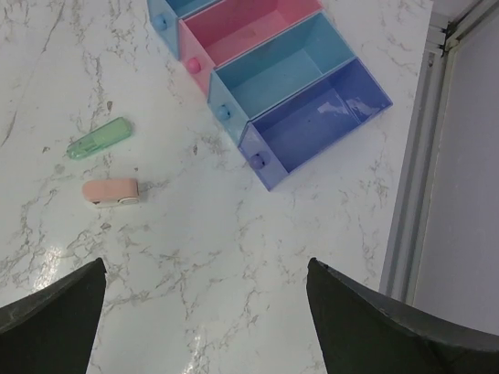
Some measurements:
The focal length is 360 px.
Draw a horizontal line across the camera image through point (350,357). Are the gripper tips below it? No.
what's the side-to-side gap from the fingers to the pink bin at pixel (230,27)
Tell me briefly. Estimate: 34 mm right.
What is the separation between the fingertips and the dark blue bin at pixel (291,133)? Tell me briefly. Around 376 mm to the dark blue bin at pixel (291,133).
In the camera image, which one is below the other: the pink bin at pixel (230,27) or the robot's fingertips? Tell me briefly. In the camera image, the robot's fingertips are below the pink bin at pixel (230,27).
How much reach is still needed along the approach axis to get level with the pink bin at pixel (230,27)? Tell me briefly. 438 mm or so.
